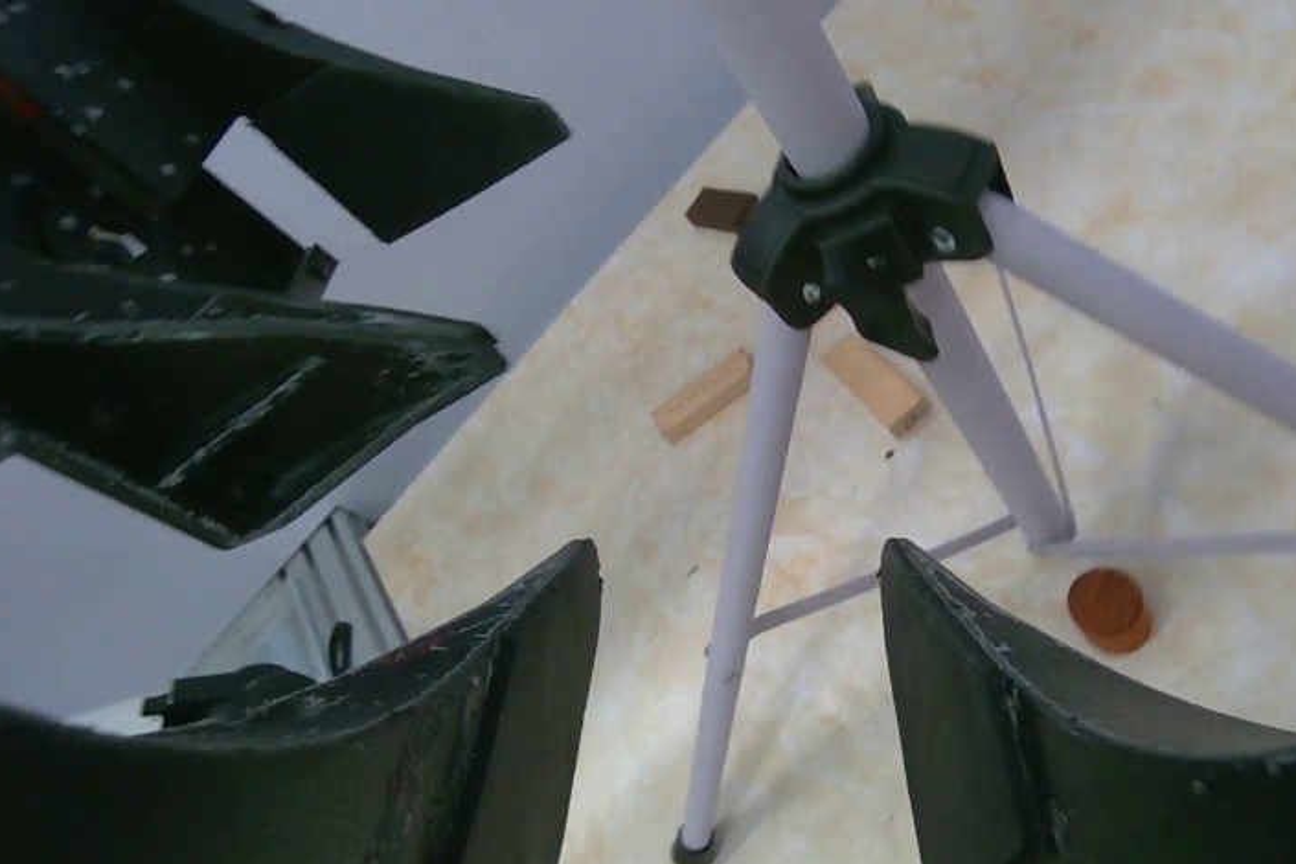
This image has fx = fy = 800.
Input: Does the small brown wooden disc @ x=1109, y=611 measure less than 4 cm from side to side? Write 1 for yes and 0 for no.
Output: 1
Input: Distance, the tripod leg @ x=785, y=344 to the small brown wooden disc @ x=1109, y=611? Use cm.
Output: roughly 20.4 cm
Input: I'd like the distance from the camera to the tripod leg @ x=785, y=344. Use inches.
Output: Roughly 7.5 in.
